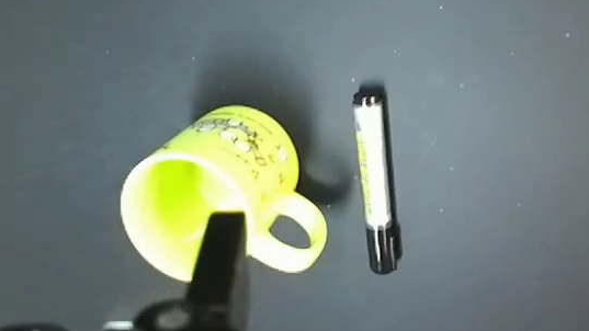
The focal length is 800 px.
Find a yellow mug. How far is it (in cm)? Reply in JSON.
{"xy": [223, 168], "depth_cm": 47.9}
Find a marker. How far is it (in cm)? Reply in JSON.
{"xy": [370, 99], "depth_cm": 51.6}
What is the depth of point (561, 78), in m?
0.485
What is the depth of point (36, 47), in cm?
57.8
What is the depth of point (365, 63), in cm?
51.5
